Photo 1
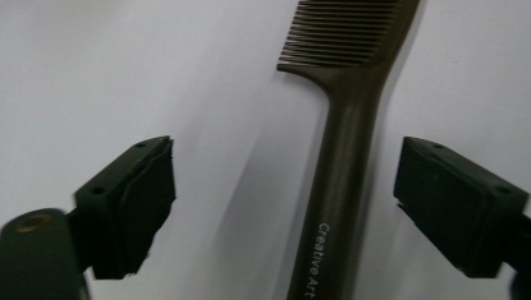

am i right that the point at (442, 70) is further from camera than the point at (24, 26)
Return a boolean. False
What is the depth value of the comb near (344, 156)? 0.102 meters.
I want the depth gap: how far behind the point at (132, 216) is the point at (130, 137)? 0.069 meters.
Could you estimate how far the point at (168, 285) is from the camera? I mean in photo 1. 0.122 meters.
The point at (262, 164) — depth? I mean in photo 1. 0.123 meters.
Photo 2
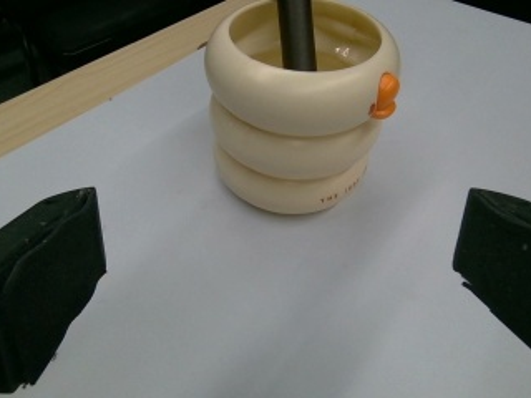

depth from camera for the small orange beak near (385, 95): 0.170 meters.
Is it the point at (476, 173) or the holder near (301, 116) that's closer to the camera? The holder near (301, 116).
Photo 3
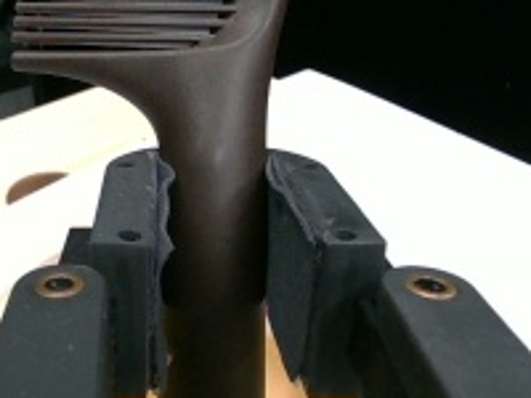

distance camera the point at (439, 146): 0.421 meters.
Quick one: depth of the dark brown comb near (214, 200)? 0.099 meters.
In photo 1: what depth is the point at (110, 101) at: 0.145 meters.
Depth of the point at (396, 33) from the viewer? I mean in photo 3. 1.067 meters.
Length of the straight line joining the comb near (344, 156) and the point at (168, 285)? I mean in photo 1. 0.095 meters.
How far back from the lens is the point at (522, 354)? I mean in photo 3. 0.066 meters.
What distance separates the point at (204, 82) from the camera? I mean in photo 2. 0.322 meters.
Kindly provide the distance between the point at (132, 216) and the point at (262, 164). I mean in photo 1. 0.063 meters.
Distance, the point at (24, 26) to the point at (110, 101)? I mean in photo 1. 0.083 meters.
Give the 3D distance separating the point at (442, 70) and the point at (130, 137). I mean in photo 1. 0.146 meters.
